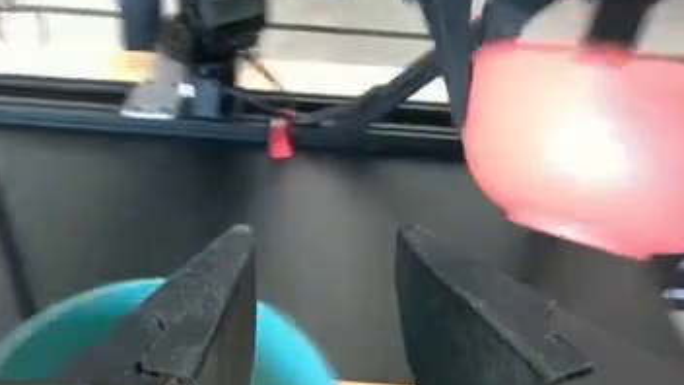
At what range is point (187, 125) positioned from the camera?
0.621 m

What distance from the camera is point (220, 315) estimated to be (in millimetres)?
72

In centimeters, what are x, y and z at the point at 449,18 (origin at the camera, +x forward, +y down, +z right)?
(30.8, -8.5, 5.1)

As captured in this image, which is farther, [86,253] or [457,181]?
[457,181]

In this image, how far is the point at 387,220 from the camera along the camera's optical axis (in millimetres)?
550

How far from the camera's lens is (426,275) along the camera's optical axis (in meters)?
0.091

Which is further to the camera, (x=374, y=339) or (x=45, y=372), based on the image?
(x=374, y=339)

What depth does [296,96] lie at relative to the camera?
685mm

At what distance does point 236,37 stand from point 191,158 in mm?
123

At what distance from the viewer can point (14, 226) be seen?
497mm

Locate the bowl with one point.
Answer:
(624, 146)

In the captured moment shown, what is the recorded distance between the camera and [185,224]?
521 millimetres

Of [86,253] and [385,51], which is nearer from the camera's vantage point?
[86,253]

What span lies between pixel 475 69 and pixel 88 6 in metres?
3.192

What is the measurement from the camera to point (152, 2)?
3.129 ft

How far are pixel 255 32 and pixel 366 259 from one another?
0.234m

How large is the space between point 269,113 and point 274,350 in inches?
15.49

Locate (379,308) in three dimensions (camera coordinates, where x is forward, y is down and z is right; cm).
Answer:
(47.3, 8.3, 2.6)
